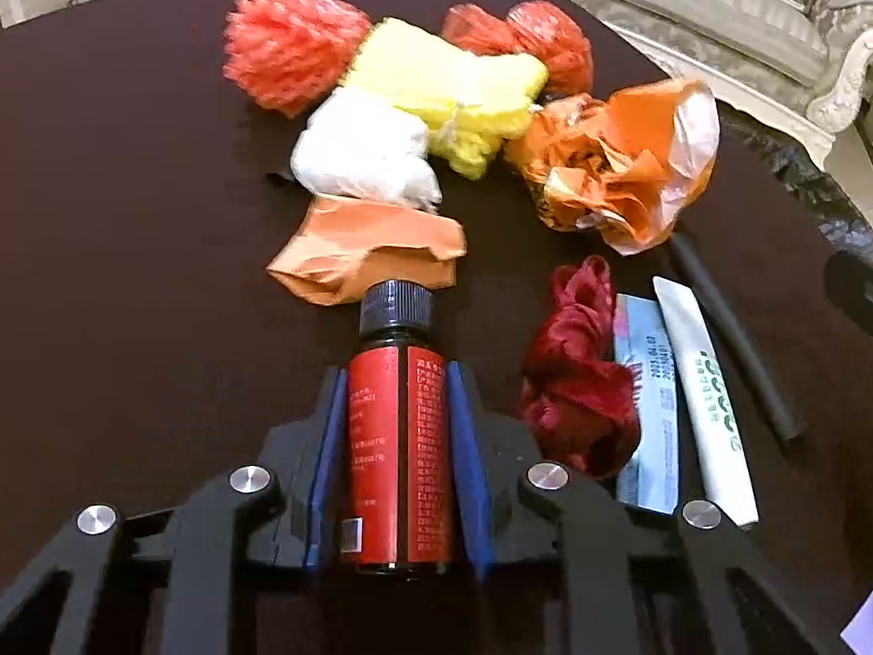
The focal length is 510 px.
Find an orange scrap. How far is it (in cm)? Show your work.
Pixel: (370, 250)
Opposite edges: (285, 245), (455, 266)
Apparent span = sqrt((455 - 285)^2 + (266 - 245)^2) = 171 px
True span ≈ 5.2 cm
Distance = focal length * true span / apparent span = 510 * 5.2 / 171 = 15.5 cm
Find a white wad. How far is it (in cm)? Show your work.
Pixel: (366, 150)
Opposite edges: (299, 136), (426, 155)
Apparent span = sqrt((426 - 299)^2 + (155 - 136)^2) = 128 px
True span ≈ 4.3 cm
Distance = focal length * true span / apparent span = 510 * 4.3 / 128 = 17.1 cm
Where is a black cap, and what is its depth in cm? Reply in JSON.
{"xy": [397, 307], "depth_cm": 11.9}
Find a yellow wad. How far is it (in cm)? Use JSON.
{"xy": [449, 83], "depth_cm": 16.7}
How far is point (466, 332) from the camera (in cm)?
15.3
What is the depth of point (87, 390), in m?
0.127
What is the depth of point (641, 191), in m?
0.142
